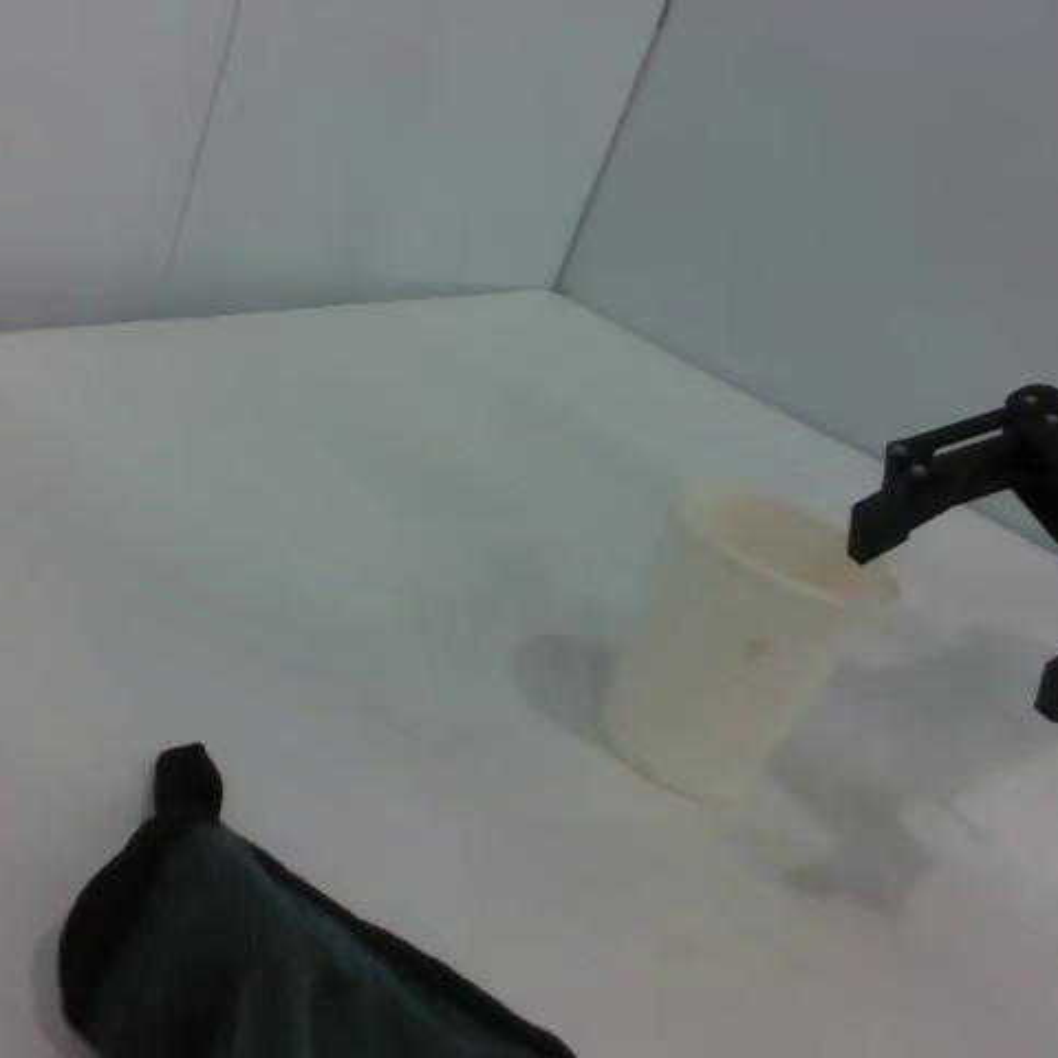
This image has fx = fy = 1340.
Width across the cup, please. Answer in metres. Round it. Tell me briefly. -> Something like 0.06 m.
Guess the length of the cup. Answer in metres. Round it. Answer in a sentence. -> I'd guess 0.10 m.
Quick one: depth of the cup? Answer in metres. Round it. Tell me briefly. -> Around 0.38 m.
